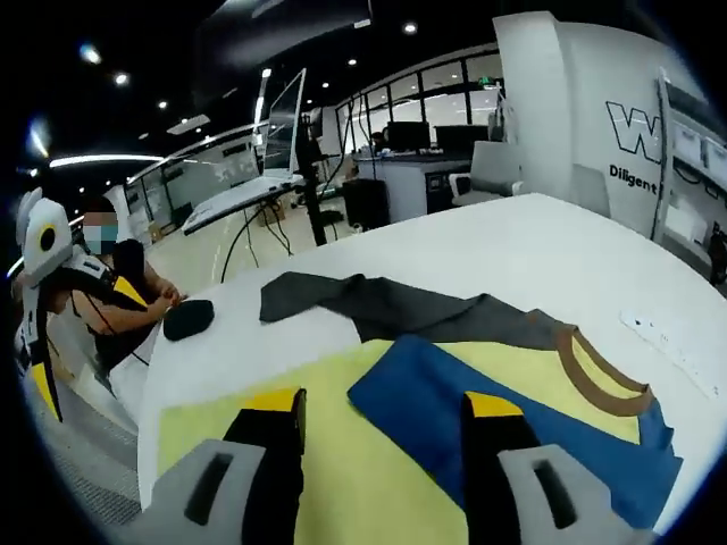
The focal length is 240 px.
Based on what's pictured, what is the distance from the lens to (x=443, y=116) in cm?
299.9

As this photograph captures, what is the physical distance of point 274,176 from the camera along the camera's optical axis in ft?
1.677

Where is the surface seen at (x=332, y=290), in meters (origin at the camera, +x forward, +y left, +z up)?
(0.301, 0.057, -0.007)

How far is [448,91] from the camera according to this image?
2675 mm

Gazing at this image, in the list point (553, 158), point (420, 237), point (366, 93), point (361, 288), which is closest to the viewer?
point (361, 288)

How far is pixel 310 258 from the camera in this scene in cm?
40.6

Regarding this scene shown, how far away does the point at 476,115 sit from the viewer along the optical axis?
8.298 feet

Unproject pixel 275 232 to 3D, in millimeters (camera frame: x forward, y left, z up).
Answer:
(3115, 1440, 745)

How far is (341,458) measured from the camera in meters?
0.134

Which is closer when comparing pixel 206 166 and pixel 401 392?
pixel 401 392

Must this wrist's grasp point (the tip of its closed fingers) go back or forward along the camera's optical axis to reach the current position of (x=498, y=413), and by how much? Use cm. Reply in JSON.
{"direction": "back", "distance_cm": 4.6}

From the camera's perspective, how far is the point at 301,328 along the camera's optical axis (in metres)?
0.256

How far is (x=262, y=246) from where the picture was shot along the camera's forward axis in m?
2.666

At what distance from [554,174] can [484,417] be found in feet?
7.729

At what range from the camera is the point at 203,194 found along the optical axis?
4.437 metres

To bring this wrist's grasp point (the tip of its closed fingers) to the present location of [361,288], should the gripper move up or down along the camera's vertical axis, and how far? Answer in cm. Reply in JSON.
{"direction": "up", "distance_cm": 5.1}

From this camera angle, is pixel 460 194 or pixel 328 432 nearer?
pixel 328 432

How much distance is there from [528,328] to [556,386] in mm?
73

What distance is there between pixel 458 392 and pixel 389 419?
2.23 inches

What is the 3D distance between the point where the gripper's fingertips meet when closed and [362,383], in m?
0.065

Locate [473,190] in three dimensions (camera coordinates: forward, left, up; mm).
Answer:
(1871, -838, 831)

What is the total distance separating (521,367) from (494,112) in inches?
98.39

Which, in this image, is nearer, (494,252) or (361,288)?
(361,288)

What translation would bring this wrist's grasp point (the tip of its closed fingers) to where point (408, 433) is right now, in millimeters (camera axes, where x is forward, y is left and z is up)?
(17, -10, -49)

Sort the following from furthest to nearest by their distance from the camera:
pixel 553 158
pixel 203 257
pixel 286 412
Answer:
pixel 203 257, pixel 553 158, pixel 286 412

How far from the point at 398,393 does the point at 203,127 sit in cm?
624.4

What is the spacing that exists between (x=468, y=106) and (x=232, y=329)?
377.3 cm
